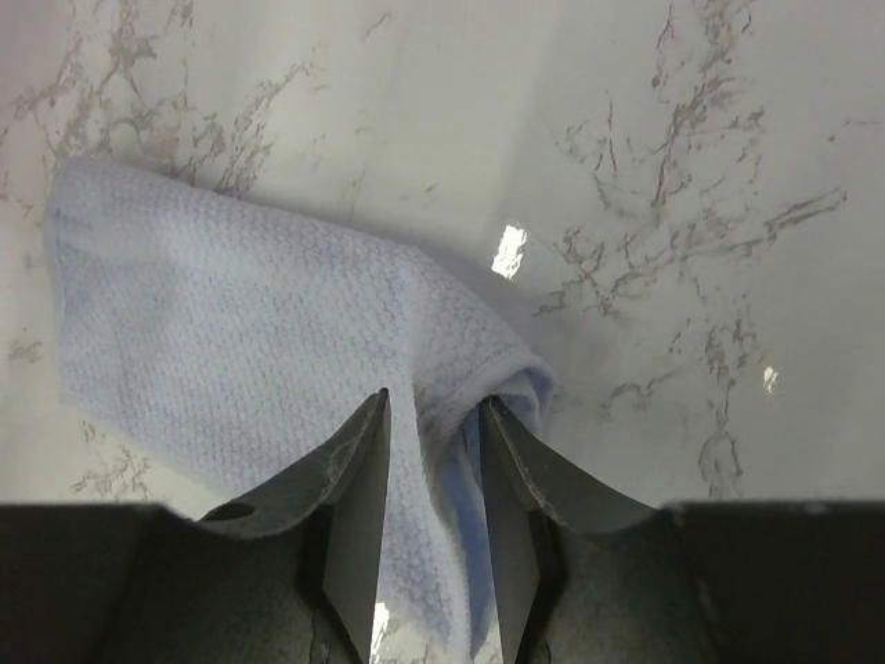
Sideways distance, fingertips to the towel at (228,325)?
8.2 centimetres to the left
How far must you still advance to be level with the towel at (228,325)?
6.1 centimetres
